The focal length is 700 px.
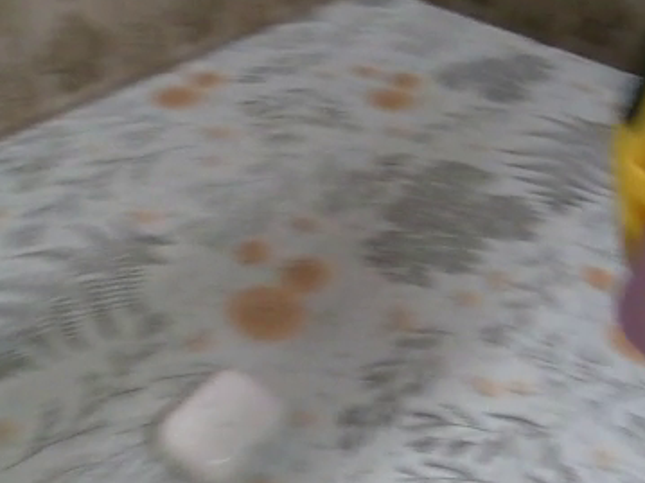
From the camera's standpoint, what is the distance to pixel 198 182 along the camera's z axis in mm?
503

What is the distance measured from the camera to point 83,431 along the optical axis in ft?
1.088

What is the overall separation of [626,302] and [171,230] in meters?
0.350

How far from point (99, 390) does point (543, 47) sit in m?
0.569

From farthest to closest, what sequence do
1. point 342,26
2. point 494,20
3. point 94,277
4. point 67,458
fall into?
point 494,20 → point 342,26 → point 94,277 → point 67,458

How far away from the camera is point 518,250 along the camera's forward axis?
465mm

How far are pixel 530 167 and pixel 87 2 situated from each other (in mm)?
382

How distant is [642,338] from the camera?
14.4cm

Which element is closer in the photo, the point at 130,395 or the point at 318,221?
the point at 130,395

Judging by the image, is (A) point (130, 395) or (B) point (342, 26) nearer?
(A) point (130, 395)

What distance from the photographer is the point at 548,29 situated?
0.792 meters

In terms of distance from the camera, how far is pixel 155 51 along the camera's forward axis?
2.193 ft

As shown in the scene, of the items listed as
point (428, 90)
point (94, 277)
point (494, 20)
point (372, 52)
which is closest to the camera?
point (94, 277)

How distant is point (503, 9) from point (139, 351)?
625 mm

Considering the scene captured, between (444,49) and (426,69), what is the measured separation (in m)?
0.050

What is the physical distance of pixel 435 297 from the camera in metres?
0.423

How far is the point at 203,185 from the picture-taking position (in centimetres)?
50.1

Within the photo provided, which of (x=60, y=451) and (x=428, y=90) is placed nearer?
(x=60, y=451)

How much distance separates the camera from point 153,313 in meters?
0.399

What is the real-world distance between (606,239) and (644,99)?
0.335m

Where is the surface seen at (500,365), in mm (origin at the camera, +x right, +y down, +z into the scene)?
(98, 69, 384)

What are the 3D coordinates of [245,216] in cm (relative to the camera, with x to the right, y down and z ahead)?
(-5.2, -1.6, 47.6)

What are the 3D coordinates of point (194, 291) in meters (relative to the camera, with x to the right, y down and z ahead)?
(-0.076, 0.030, 0.415)
